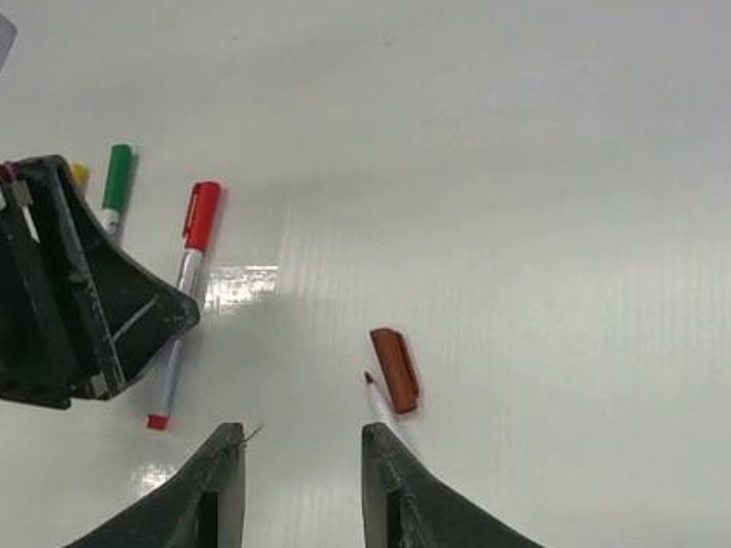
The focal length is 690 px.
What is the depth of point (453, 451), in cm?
31.2
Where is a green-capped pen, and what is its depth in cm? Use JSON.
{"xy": [119, 173], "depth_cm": 40.5}
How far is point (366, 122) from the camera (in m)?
0.366
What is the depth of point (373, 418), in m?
0.327
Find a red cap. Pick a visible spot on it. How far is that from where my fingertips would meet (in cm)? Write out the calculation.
Where the fingertips would meet: at (302, 438), depth: about 15.0 cm
Red cap: at (204, 192), depth: about 38.1 cm
Ahead = object depth - fingertip depth = 38.1 - 15.0 = 23.1 cm
Right of the fingertips: about -5.6 cm
Down from the fingertips: about -11.3 cm
Straight-line distance = sqrt(ahead^2 + right^2 + down^2) = sqrt(23.1^2 + (-5.6)^2 + (-11.3)^2) = 26.3 cm
